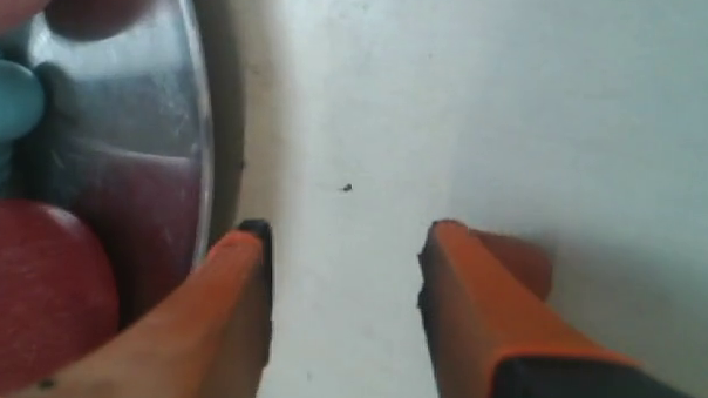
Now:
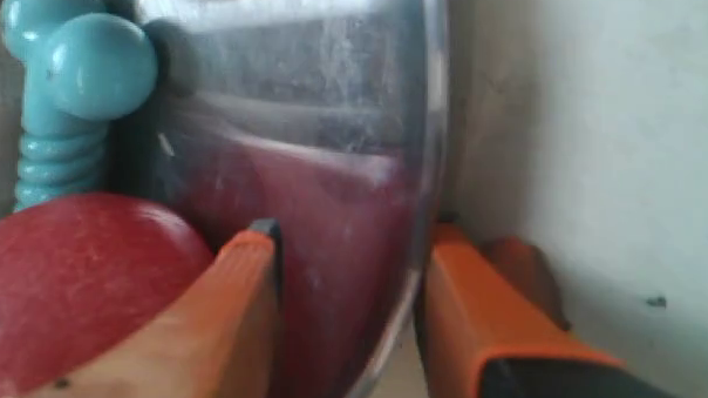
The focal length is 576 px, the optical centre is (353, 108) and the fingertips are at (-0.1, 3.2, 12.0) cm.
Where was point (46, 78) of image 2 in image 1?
out of view
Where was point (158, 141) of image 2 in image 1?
[52, 157]
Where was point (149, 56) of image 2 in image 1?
[37, 91]
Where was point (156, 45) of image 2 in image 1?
[43, 82]
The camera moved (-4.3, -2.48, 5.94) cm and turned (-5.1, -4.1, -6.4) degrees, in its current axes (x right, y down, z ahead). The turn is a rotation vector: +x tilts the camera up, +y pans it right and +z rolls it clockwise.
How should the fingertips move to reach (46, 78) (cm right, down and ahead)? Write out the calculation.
In image 1: out of view, so can't triangulate
Depth ~ 16.6 cm
Right of the camera = (x - centre x) * depth / focal length = (46 - 353) * 16.6 / 576 = -8.8 cm
Down from the camera = (y - centre y) * depth / focal length = (78 - 108) * 16.6 / 576 = -0.9 cm
Offset = (right, down, depth) - fingertips = (-8.8, -0.9, 16.6) - (-0.1, 3.2, 12.0) = (-8.7, -4.1, 4.6) cm
If I closed now, would that point be between the fingertips? no
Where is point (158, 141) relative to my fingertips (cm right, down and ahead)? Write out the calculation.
In image 1: (52, 157)
Lens distortion: small
With the camera's turn undone = (52, 157) rotated by (5.1, 4.1, 6.4) degrees = (102, 75)
Shift in y = 75 - 141 = -66 px
Pixels from centre = 75 - 108 = -33 px
Depth = (focal length * move down - pixels from centre * move ahead) / shift = (576 * (-2.48) - (-33) * 5.94) / (-66) = (-1428.48 - (-196.02)) / (-66) = -1232.46 / (-66) = 18.7 cm
Right of the camera = (x - centre x) * depth / focal length = (158 - 353) * 18.7 / 576 = -6.3 cm
Down from the camera = (y - centre y) * depth / focal length = (141 - 108) * 18.7 / 576 = 1.1 cm
Offset = (right, down, depth) - fingertips = (-6.3, 1.1, 18.7) - (-0.1, 3.2, 12.0) = (-6.2, -2.1, 6.7) cm
If I closed now, would that point be between the fingertips? no
